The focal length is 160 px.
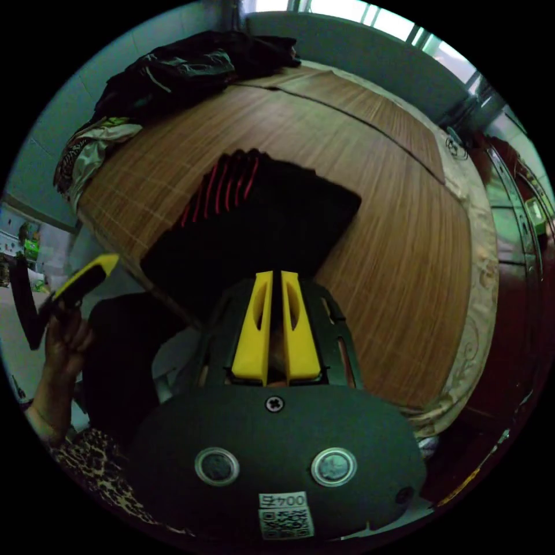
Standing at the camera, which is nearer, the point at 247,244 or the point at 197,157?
the point at 247,244

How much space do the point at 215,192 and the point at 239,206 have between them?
0.049m

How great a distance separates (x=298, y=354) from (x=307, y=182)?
0.264m

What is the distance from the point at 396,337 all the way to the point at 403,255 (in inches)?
6.16

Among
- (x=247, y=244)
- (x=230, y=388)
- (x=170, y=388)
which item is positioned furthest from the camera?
(x=170, y=388)

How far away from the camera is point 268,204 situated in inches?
9.12

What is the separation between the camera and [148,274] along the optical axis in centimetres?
20.5

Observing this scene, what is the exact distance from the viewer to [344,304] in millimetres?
238

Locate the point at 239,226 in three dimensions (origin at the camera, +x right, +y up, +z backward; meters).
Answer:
(-0.056, 0.081, -0.221)

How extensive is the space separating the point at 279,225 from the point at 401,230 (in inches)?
10.10

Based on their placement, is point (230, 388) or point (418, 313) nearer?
point (230, 388)

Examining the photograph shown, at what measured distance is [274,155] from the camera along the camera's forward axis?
0.881 ft

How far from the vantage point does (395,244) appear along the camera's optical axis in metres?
0.259

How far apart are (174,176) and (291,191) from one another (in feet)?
0.812

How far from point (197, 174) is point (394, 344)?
497 mm

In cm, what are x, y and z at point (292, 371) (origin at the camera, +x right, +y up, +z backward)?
(0.6, -3.7, -6.0)

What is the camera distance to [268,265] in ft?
0.705

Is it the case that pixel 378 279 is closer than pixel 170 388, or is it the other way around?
pixel 378 279

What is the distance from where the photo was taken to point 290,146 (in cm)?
27.4

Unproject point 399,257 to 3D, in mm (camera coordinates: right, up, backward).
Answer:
(234, 48, -257)

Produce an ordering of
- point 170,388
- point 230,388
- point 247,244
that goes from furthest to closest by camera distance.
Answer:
point 170,388 > point 247,244 > point 230,388

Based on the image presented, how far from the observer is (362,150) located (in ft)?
0.938

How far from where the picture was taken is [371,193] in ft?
0.885
